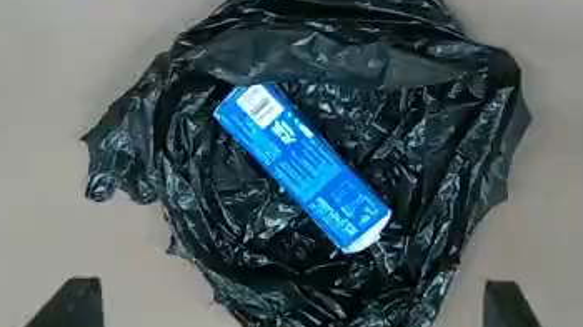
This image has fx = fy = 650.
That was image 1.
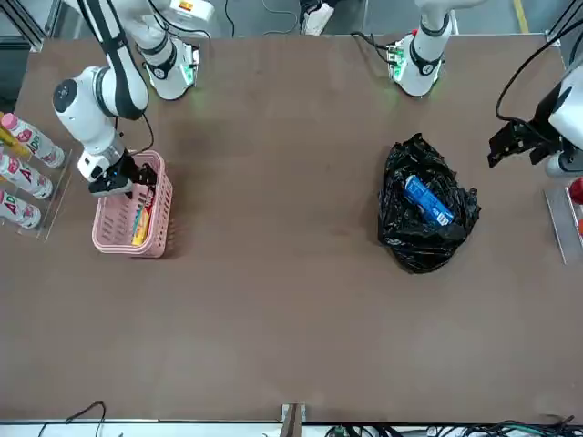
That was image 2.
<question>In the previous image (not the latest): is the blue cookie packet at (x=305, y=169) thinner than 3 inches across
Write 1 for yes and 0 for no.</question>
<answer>1</answer>
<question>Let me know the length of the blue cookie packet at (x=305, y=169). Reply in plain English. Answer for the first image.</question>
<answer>I'd guess 7.5 inches.</answer>
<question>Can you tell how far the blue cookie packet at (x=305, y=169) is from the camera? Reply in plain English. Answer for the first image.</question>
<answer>Close to 22.5 inches.</answer>
